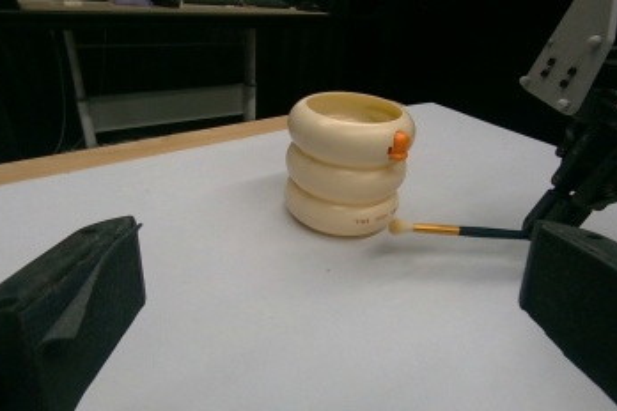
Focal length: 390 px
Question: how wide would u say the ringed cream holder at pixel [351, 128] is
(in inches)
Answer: 3.8 in.

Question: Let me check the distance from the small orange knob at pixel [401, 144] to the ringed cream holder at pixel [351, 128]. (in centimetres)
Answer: 3.9 cm.

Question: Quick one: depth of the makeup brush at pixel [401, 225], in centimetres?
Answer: 30.0 cm.

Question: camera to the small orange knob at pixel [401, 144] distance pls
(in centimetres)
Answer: 28.0 cm.

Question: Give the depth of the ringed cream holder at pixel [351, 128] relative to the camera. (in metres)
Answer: 0.276 m.

